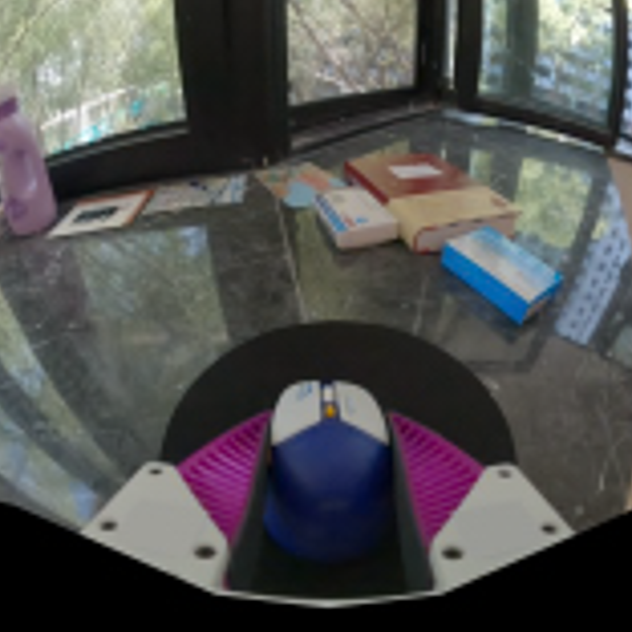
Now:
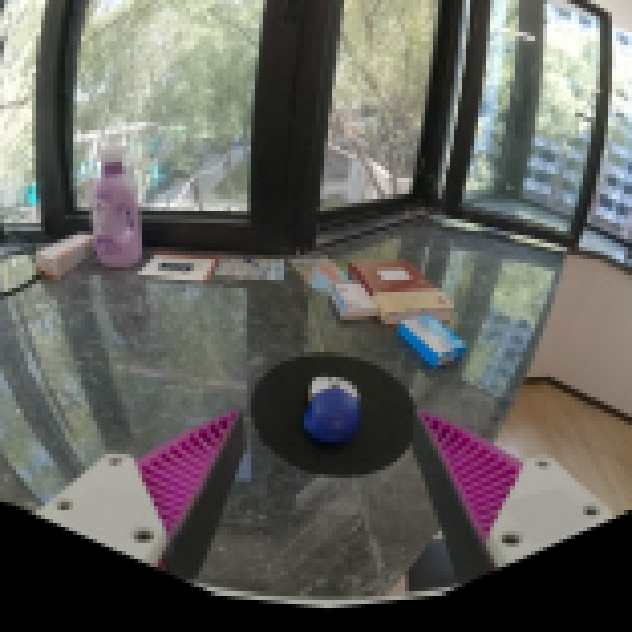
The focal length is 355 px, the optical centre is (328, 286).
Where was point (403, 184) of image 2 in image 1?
[399, 80]
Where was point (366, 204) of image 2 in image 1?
[357, 97]
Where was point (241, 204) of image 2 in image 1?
[177, 111]
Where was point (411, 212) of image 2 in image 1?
[417, 107]
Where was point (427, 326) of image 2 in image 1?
[493, 247]
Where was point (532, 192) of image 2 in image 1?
[558, 82]
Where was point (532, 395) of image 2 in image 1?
hidden
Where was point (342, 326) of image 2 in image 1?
[341, 259]
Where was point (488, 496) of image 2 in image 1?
on the gripper
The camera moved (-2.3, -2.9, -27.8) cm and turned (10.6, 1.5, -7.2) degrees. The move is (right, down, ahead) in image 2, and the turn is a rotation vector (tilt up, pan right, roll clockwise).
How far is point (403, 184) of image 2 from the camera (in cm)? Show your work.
In image 1: (399, 80)
Lens distortion: too large to triangulate
Depth by eye ≈ 124.9 cm
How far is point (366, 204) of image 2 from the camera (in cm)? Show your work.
In image 1: (357, 97)
Lens distortion: too large to triangulate
Depth by eye ≈ 109.8 cm
